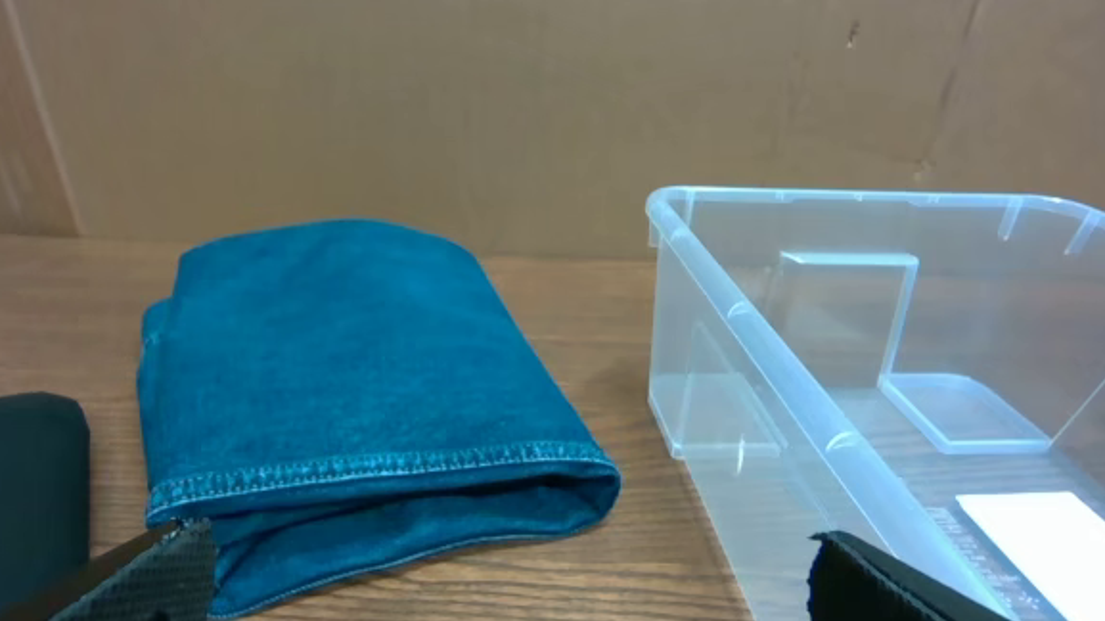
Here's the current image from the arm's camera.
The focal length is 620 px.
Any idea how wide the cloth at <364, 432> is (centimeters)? Maybe 20.5 cm.
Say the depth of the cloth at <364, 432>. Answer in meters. I'd estimate 0.284 m.
